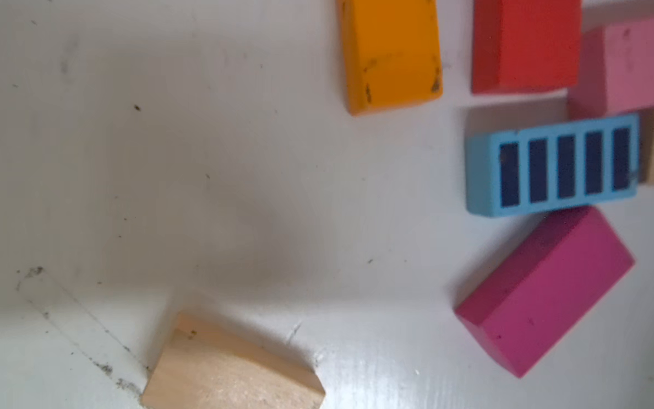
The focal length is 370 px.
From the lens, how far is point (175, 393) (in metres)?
0.113

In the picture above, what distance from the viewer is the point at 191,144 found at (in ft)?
0.404

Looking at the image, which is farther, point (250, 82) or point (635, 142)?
point (635, 142)

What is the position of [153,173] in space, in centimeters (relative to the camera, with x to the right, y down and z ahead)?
(-6.1, -1.0, 12.0)

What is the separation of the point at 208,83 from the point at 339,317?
0.308 ft

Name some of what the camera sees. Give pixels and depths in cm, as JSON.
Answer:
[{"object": "plain wood block", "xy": [232, 391], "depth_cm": 11.9}, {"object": "magenta block", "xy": [543, 293], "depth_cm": 15.2}, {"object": "orange block", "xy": [389, 7], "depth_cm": 12.9}, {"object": "blue-striped block", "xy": [551, 165], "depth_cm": 15.0}]

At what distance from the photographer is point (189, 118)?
0.123 meters

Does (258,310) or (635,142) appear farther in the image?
(635,142)

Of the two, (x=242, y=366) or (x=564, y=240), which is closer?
(x=242, y=366)

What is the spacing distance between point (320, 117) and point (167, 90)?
5.5 cm

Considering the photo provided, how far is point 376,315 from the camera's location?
0.148 meters

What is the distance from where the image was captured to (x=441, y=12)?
14.9 cm

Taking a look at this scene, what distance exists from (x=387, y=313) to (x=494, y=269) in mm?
46

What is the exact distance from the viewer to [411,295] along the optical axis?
0.152 meters

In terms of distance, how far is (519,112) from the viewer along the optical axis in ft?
0.528

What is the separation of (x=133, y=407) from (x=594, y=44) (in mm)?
206

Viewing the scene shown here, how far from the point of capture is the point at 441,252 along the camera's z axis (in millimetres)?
154

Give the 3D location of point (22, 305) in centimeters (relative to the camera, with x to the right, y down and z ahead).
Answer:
(-10.6, 3.3, 10.8)
